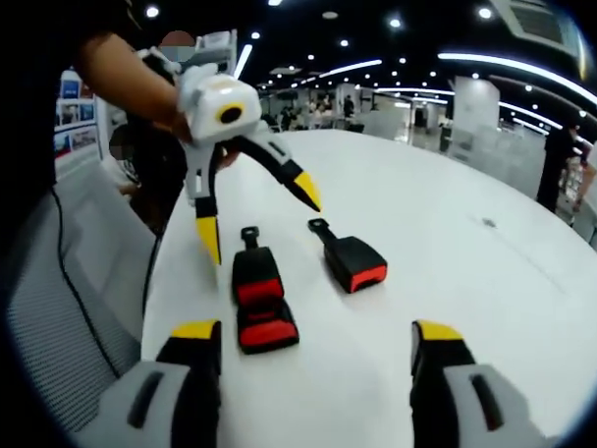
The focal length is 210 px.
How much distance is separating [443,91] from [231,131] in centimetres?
604.6

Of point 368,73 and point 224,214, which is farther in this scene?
point 368,73

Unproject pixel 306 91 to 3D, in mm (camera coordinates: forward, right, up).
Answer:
(5170, 207, 3879)

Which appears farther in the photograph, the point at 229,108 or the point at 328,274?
the point at 328,274

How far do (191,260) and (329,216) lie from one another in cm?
23.4

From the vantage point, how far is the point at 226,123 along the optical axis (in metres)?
0.175

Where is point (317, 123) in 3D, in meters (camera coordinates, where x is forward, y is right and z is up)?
(5.037, 0.488, 2.689)

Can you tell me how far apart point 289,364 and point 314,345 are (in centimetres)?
2.9

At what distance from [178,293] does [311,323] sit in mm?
164

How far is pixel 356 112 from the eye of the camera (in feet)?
16.760

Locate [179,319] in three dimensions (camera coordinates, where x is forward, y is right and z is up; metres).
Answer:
(0.179, -0.131, -0.102)

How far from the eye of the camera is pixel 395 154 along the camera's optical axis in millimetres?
795

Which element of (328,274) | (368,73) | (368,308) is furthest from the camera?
(368,73)

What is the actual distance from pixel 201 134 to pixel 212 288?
17.0 cm

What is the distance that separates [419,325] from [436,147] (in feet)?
17.699

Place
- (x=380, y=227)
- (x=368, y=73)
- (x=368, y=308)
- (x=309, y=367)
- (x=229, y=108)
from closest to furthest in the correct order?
1. (x=309, y=367)
2. (x=229, y=108)
3. (x=368, y=308)
4. (x=380, y=227)
5. (x=368, y=73)

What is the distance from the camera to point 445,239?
0.911 feet

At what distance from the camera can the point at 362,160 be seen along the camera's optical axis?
0.685m

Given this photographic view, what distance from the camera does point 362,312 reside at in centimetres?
18.5

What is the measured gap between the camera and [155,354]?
138mm

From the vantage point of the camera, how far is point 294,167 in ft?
0.763

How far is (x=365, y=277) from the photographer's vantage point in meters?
0.197

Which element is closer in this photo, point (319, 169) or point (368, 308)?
point (368, 308)
